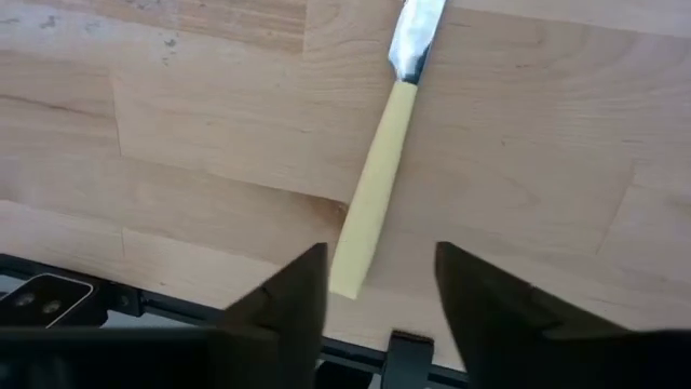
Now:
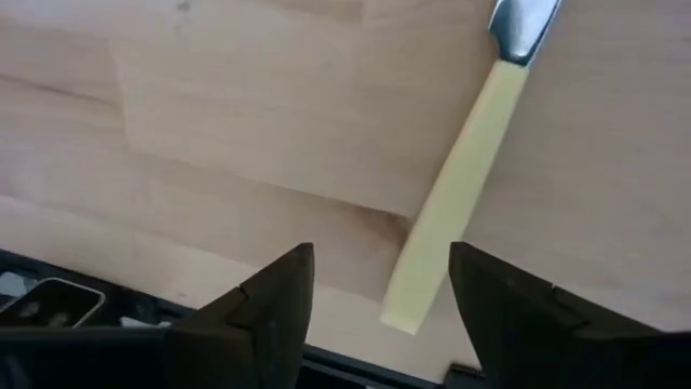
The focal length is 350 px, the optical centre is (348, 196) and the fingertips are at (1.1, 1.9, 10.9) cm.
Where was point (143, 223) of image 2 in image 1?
[131, 219]
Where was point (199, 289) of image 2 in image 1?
[178, 278]
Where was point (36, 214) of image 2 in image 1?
[33, 216]
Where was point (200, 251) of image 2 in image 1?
[180, 242]
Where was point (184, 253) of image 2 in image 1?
[166, 245]
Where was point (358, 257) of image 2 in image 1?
[309, 239]
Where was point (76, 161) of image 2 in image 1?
[73, 167]
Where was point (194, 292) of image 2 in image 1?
[174, 281]
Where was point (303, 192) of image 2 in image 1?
[265, 186]
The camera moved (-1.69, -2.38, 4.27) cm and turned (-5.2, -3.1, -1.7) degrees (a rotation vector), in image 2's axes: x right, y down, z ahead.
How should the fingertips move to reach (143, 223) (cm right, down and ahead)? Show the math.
In image 1: (131, 219)
Lens distortion: small
Without the rotation = (131, 219) rotated by (5.2, 3.1, 1.7) degrees = (156, 181)
Disparity in y = 181 - 223 = -42 px
Pixels from centre = 181 - 196 = -15 px
Depth = (focal length · move down - pixels from centre · move ahead) / disparity = (350 · (-2.38) - (-15) · 4.27) / (-42) = (-833 - (-64.05)) / (-42) = -768.95 / (-42) = 18.3 cm
Right of the camera = (x - centre x) · depth / focal length = (143 - 348) · 18.3 / 350 = -10.7 cm
Down from the camera = (y - centre y) · depth / focal length = (223 - 196) · 18.3 / 350 = 1.4 cm
From the fingertips = (right, down, depth) - fingertips = (-10.7, 1.4, 18.3) - (1.1, 1.9, 10.9) = (-11.8, -0.5, 7.4) cm
Is that point where the fingertips would close? no
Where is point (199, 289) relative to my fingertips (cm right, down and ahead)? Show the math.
In image 1: (178, 278)
Lens distortion: small
Without the rotation = (178, 278) rotated by (5.2, 3.1, 1.7) degrees = (202, 239)
Disparity in y = 239 - 289 = -50 px
Pixels from centre = 239 - 196 = 43 px
Depth = (focal length · move down - pixels from centre · move ahead) / disparity = (350 · (-2.38) - 43 · 4.27) / (-50) = (-833 - 183.61) / (-50) = -1016.61 / (-50) = 20.3 cm
Right of the camera = (x - centre x) · depth / focal length = (199 - 348) · 20.3 / 350 = -8.6 cm
Down from the camera = (y - centre y) · depth / focal length = (289 - 196) · 20.3 / 350 = 5.4 cm
From the fingertips = (right, down, depth) - fingertips = (-8.6, 5.4, 20.3) - (1.1, 1.9, 10.9) = (-9.7, 3.5, 9.4) cm
Is that point where the fingertips would close? no
